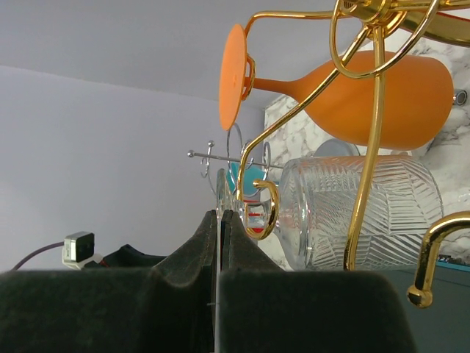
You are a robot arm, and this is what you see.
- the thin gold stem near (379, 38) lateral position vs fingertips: 6 cm right
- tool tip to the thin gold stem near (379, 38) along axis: 3 cm
